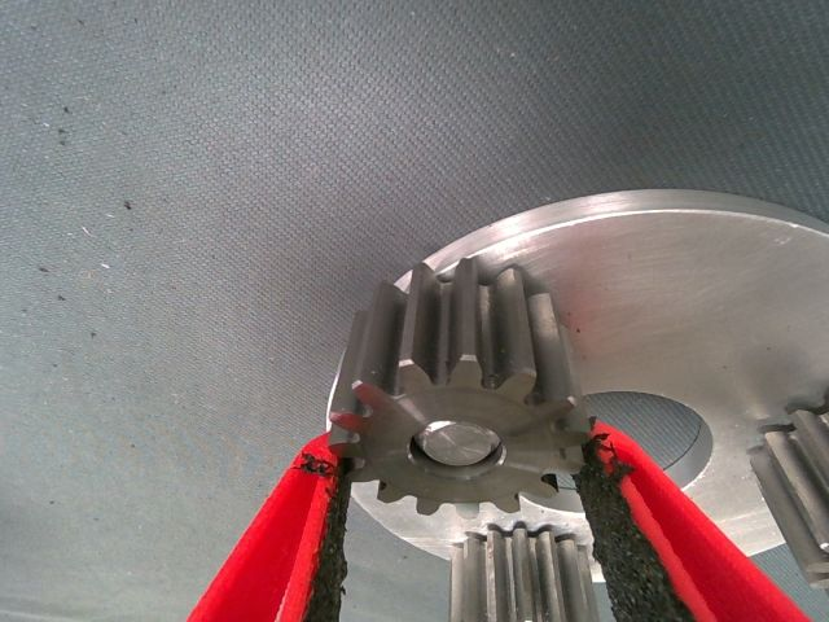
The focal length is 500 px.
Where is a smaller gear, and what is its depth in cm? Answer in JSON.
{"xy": [456, 408], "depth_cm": 7.8}
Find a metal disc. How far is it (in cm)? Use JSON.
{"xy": [689, 292], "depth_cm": 9.1}
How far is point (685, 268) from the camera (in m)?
0.089
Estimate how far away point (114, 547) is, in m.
0.190
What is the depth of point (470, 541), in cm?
15.1
